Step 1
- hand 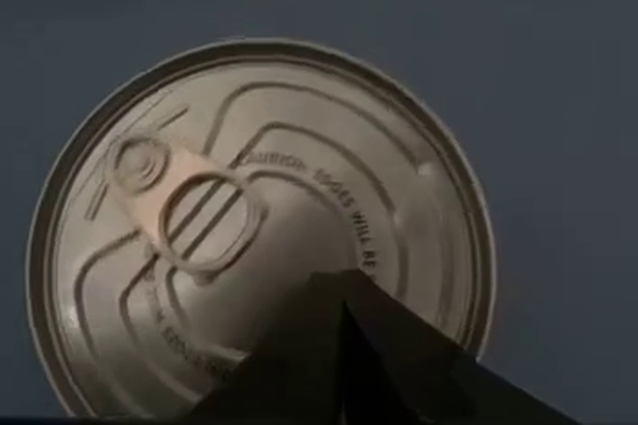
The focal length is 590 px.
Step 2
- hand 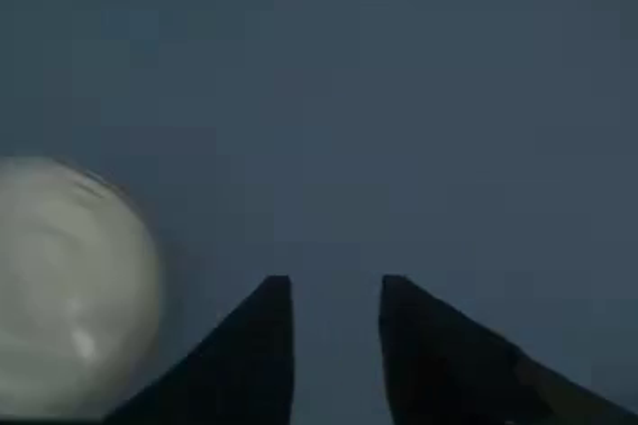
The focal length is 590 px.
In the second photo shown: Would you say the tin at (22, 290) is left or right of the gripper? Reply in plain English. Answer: Relative to the gripper, the tin at (22, 290) is on the left.
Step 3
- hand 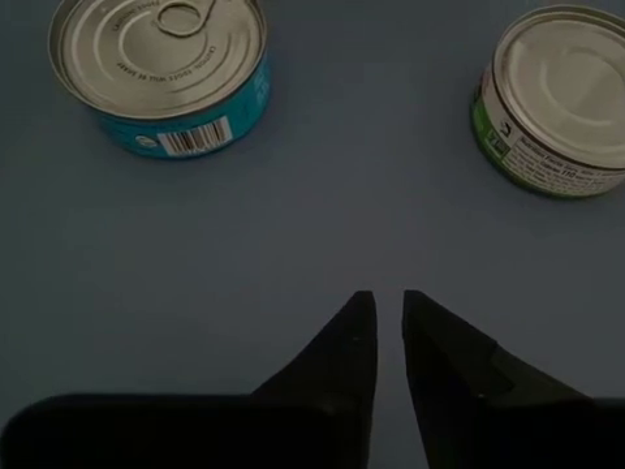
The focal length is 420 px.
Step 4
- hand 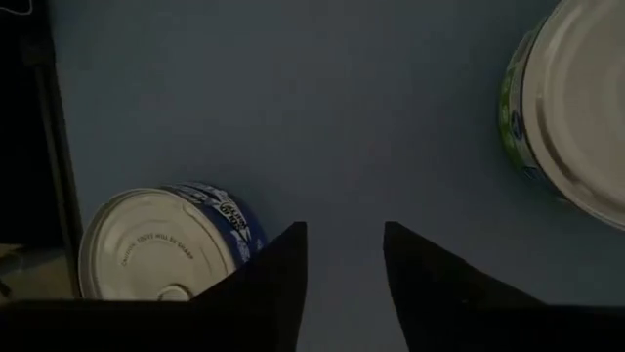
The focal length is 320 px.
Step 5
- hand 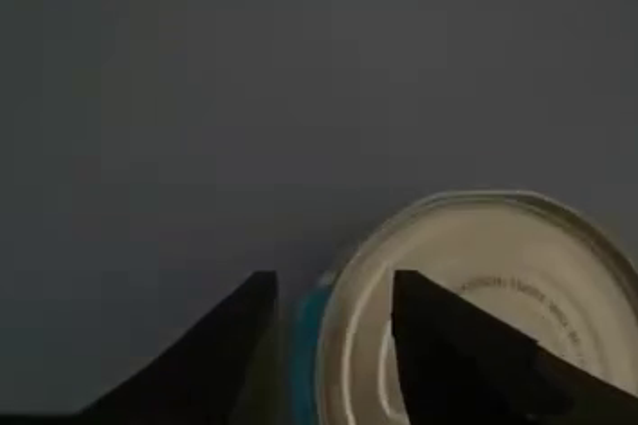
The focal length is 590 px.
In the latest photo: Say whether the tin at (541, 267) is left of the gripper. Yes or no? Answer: no
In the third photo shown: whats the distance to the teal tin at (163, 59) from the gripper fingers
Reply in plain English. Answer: The separation between the fingertips and the teal tin at (163, 59) measures 5 inches.
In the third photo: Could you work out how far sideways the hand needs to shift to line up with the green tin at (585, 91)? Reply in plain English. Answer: Measured left/right from the fingertips, the green tin at (585, 91) sits 4 inches right.
